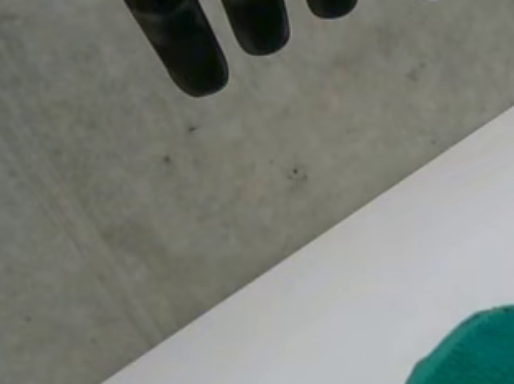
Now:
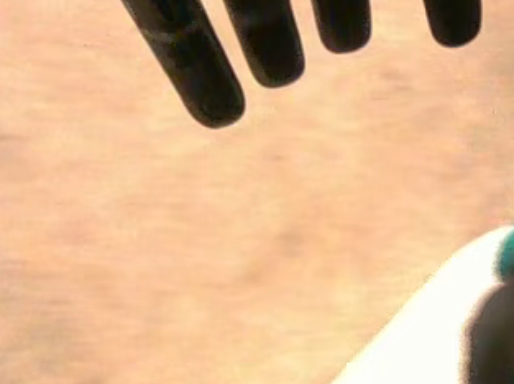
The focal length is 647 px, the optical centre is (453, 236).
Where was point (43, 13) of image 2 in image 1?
out of view
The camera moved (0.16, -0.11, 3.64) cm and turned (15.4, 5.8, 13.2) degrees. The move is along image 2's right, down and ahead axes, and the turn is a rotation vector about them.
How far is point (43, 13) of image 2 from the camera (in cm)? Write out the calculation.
Same point in image 1: out of view, so can't triangulate
Estimated depth ≈ 63.7 cm
